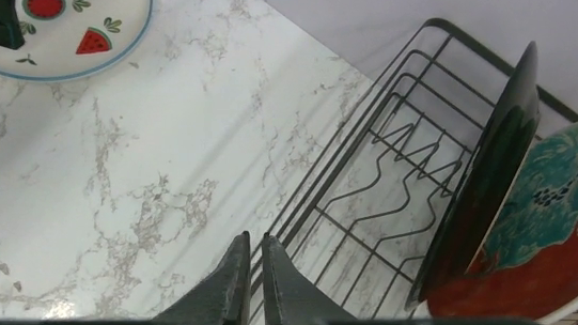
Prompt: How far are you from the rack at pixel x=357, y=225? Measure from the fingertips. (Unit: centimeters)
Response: approx. 29.3 centimetres

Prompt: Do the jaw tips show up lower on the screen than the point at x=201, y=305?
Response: no

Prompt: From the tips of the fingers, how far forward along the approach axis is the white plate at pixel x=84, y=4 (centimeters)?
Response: approx. 35.0 centimetres

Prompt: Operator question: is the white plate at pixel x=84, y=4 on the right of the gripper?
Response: no

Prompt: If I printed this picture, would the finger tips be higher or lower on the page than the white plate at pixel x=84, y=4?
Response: lower

